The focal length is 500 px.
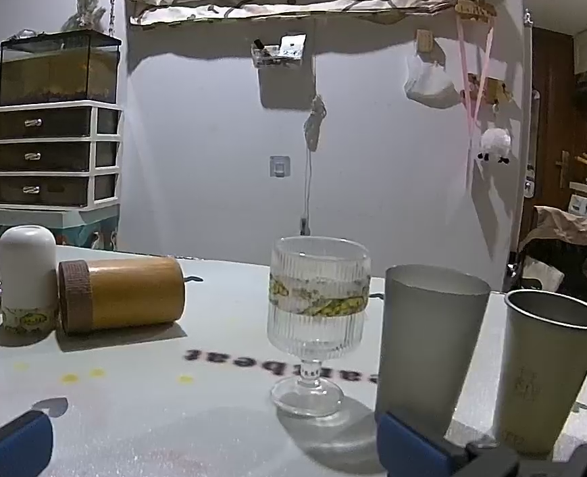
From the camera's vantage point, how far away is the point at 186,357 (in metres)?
0.433

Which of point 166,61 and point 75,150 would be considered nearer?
point 75,150

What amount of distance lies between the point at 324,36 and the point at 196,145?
461mm

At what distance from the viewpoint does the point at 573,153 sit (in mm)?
3073

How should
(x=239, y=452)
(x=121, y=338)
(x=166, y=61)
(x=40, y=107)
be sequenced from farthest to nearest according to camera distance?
(x=166, y=61) > (x=40, y=107) > (x=121, y=338) > (x=239, y=452)

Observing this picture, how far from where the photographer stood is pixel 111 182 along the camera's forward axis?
134.3 cm

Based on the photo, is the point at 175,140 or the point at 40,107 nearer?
the point at 40,107

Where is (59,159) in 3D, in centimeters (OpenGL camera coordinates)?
(-59.3, 21.4, -118.6)

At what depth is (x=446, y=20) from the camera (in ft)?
3.940

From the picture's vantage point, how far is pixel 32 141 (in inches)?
46.47

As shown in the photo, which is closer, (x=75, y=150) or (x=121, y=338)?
(x=121, y=338)

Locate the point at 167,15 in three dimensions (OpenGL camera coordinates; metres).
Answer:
(-0.323, 0.620, -1.262)

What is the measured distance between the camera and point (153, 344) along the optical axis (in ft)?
1.485

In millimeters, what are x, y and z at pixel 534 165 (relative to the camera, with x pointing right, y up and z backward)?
(1657, 521, -3147)

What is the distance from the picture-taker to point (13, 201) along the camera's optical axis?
1213 millimetres

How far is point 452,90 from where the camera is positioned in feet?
4.069

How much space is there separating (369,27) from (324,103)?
24.4cm

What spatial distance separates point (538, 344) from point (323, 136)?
1.071m

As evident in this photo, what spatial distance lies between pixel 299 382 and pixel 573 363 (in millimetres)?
207

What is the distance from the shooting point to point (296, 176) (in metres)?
1.342

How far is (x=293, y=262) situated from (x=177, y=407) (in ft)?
0.446

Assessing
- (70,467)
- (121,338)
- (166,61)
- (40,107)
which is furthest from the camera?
(166,61)

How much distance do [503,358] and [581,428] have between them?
0.114 metres
